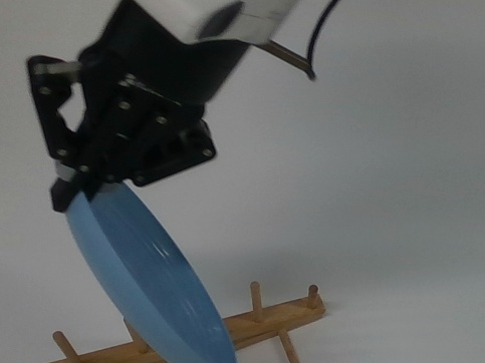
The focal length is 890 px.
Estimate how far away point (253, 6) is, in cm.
46.5
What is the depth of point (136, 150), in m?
0.558
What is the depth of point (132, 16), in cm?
49.2
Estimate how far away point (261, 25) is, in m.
0.487
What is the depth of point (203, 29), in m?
0.444
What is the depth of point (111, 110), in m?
0.528
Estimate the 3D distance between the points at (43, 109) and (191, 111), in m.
0.088
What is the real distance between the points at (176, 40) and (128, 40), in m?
0.029
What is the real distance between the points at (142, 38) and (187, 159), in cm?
10.5
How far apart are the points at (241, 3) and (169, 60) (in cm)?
6.3
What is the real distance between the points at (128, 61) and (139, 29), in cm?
2.0
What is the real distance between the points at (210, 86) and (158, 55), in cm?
3.8
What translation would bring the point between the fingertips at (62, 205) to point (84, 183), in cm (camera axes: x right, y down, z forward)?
1.9, -1.3, -1.5
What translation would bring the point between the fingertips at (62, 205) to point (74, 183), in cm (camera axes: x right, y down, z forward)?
1.5, -1.2, -2.5
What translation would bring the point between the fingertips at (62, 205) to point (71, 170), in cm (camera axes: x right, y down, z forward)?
1.4, -1.9, -2.8
